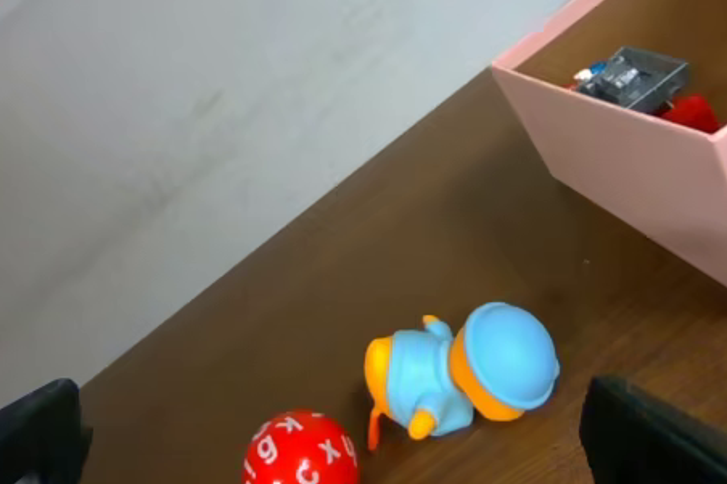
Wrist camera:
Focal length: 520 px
If we keep only the pixel columns to the left of the duck toy's center, is the red ball's center kept?
(a) no
(b) yes
Answer: b
If the image is cropped to the columns between its left edge and the duck toy's center, is the red ball's center inside the crop?
(a) yes
(b) no
Answer: a
